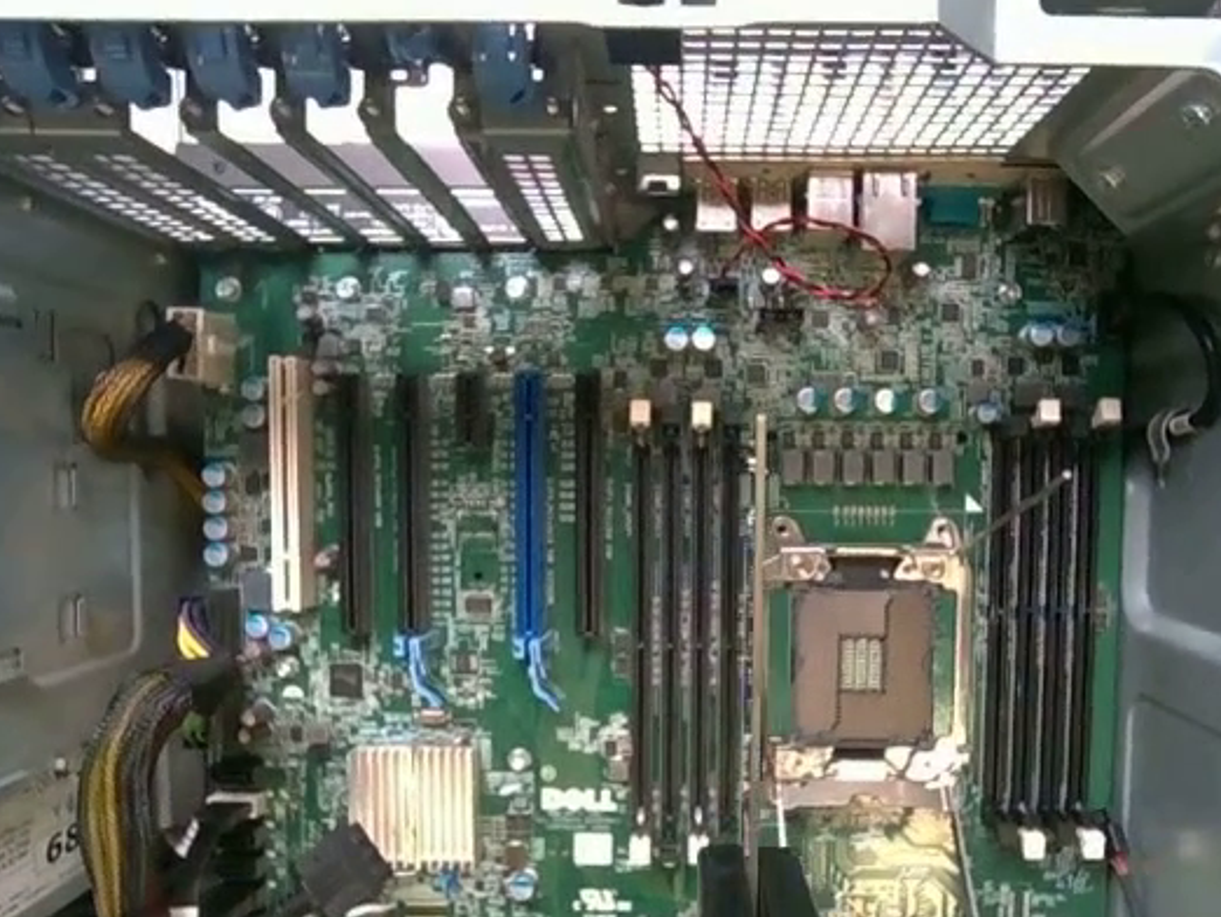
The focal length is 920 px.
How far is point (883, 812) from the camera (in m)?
0.330
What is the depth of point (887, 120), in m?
0.252
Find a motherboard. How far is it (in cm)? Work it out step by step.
Location: (628, 560)
Opposite edges: (247, 651), (1116, 570)
Apparent size = √((1116 - 247)² + (651 - 570)²) = 873 px
Actual size ≈ 30.4 cm
Distance from the camera = focal length × actual size / apparent size = 920 × 30.4 / 873 = 32.0 cm
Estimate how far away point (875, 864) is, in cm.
33.1
